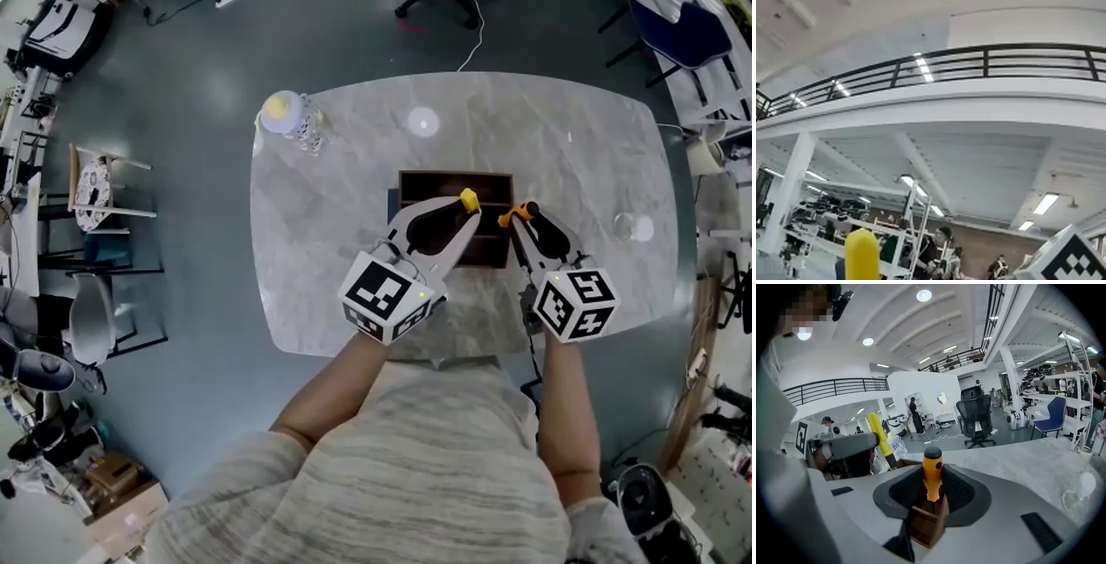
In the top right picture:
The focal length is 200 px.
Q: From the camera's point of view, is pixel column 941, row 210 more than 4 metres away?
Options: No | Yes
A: Yes
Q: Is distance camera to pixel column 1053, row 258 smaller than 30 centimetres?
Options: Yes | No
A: Yes
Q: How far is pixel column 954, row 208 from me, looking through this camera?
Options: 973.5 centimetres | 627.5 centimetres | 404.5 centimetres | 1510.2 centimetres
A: 627.5 centimetres
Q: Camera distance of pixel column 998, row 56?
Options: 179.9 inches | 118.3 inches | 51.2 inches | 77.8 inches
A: 118.3 inches
